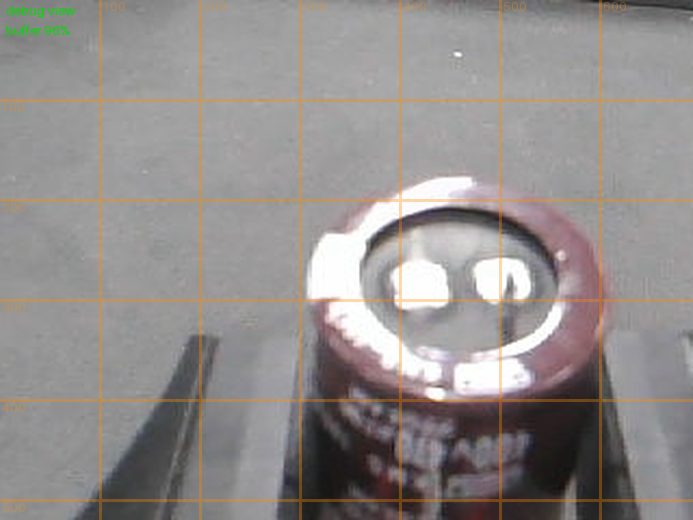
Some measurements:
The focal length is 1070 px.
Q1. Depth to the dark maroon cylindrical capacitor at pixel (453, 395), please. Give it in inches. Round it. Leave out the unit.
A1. 4

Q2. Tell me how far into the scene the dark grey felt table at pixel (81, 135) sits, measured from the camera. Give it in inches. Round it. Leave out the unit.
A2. 30

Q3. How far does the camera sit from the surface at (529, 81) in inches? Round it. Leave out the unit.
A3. 31

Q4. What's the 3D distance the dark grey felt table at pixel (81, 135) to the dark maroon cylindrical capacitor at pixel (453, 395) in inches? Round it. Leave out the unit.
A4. 27

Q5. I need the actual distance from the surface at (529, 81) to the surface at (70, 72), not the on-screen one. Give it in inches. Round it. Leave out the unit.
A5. 14

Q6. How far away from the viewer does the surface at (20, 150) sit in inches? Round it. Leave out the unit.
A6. 29

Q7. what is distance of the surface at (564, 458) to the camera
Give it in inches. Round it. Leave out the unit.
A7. 4

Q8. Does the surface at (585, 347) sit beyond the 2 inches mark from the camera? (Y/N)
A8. Y.

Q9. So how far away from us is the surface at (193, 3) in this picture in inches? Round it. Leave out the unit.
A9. 36

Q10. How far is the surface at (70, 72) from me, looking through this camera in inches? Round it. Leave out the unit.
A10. 32

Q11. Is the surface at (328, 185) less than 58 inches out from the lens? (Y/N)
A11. Y.

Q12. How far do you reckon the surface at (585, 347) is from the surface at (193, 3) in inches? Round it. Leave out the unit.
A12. 33

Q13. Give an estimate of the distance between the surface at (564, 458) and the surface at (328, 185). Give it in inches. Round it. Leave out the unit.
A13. 24

